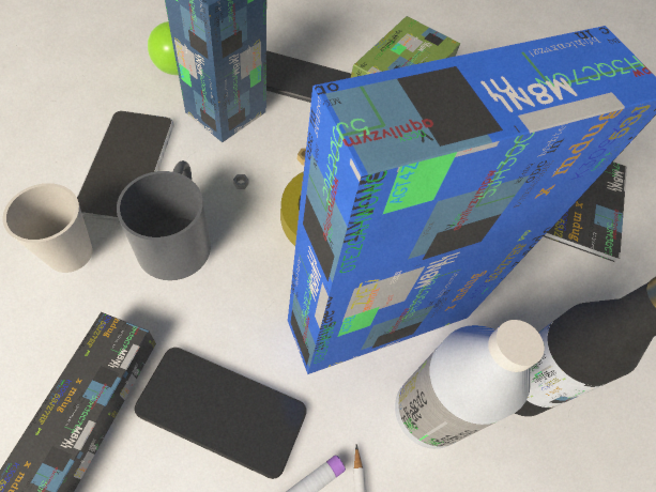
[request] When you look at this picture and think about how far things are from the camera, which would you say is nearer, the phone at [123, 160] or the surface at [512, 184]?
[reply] the surface at [512, 184]
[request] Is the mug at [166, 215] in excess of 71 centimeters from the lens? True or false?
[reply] false
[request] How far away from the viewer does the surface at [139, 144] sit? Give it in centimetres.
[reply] about 59.8 centimeters
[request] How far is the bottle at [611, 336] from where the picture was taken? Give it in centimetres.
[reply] about 35.6 centimeters
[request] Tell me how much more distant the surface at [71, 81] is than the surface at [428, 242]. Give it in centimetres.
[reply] about 33.3 centimeters
